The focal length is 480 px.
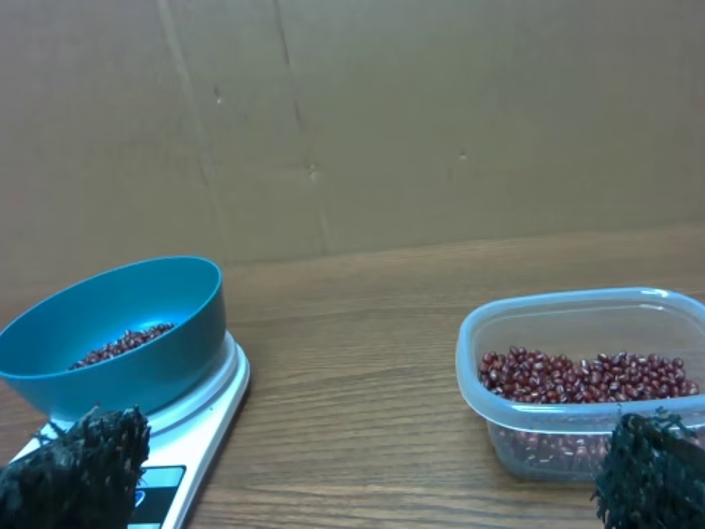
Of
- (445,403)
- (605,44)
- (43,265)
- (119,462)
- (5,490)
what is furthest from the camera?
(43,265)

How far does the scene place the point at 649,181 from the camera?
21.42 inches

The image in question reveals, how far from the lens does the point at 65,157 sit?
0.675 meters

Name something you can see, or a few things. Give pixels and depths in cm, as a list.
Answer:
- tub [605, 378]: 31.3 cm
- bowl [113, 341]: 44.7 cm

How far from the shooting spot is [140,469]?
98mm

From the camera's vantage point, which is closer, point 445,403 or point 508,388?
point 508,388

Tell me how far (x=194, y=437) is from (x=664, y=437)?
0.333 metres

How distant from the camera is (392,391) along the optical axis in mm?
386

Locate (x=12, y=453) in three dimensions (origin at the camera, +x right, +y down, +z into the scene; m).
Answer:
(-0.279, 0.156, 0.407)

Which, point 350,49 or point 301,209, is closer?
point 350,49

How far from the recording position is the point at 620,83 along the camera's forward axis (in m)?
0.507

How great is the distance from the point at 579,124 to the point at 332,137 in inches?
11.54

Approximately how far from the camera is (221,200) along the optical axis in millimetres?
659

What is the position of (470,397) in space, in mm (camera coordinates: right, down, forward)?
(67, 75, 266)

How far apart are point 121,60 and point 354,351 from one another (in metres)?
0.469

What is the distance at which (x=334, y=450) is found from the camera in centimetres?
34.2

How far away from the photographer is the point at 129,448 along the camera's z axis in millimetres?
92

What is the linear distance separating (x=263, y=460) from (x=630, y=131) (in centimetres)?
51.5
